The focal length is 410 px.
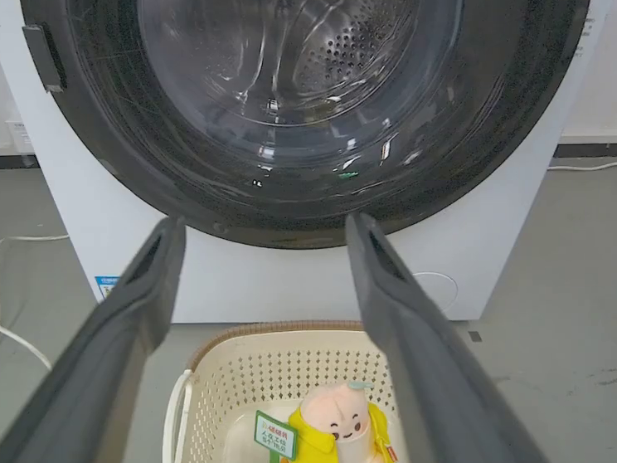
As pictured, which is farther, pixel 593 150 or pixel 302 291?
pixel 593 150

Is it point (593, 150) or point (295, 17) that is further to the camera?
point (593, 150)

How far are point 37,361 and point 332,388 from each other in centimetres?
49.5

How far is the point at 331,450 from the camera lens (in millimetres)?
422

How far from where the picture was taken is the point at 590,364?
2.177ft

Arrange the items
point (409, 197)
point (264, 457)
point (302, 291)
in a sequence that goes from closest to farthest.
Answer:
1. point (409, 197)
2. point (264, 457)
3. point (302, 291)

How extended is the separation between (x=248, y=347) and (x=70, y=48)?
0.39m

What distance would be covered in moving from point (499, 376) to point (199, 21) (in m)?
0.64

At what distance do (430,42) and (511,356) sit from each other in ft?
1.67

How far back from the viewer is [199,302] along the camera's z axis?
622 mm

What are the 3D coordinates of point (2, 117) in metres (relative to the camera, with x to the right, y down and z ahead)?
(-0.808, -0.299, 0.973)

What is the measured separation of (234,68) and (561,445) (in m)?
0.64

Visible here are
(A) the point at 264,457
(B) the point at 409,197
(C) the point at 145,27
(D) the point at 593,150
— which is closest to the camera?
(C) the point at 145,27

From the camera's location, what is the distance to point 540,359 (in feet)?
2.19

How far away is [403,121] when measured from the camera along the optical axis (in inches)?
17.61

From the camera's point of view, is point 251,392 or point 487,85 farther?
point 251,392

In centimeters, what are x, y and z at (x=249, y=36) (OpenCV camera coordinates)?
(-6.3, -20.5, 40.8)

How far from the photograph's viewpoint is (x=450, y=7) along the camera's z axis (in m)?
0.39

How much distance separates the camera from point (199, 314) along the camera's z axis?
63.9 cm

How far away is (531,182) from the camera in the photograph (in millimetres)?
505

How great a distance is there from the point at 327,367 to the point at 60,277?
563 millimetres

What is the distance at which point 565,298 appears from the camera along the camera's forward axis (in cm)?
76.7

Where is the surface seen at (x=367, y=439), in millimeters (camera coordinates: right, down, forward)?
(61, 220, 447)
